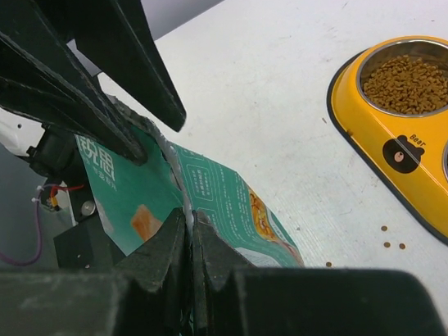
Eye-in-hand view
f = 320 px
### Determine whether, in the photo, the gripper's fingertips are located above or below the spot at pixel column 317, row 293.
above

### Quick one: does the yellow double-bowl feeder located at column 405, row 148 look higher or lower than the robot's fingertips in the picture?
higher

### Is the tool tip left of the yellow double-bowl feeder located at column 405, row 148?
yes

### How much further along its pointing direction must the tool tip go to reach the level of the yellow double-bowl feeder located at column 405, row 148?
8.5 inches

